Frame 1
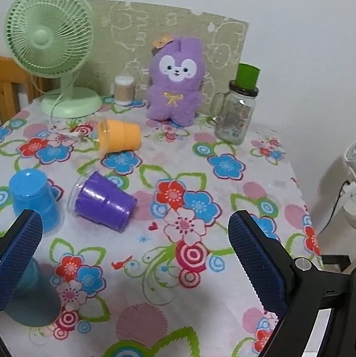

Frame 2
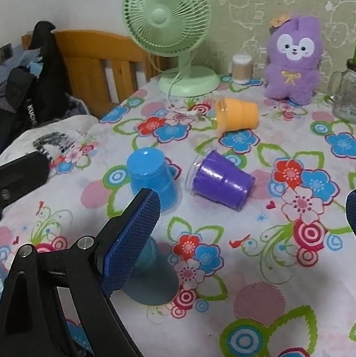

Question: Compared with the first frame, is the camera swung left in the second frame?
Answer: yes

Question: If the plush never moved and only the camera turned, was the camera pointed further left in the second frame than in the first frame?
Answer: yes

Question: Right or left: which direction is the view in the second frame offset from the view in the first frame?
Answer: left

